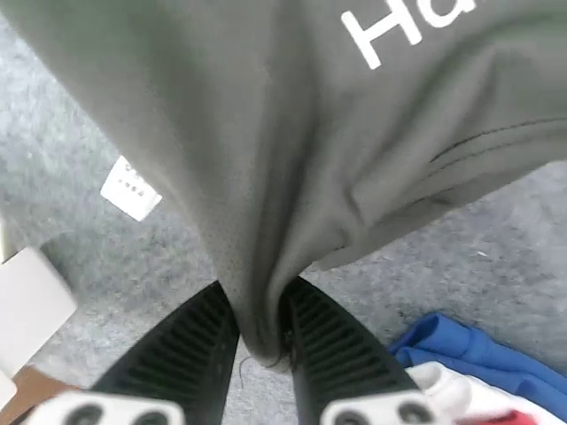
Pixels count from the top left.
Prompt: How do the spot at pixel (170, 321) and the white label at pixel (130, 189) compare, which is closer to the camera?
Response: the spot at pixel (170, 321)

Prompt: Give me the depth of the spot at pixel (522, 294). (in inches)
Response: 6.8 in

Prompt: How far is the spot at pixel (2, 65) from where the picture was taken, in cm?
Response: 17.6 cm

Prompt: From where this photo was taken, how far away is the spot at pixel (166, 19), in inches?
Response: 5.2 in

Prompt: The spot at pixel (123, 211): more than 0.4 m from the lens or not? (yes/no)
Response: no

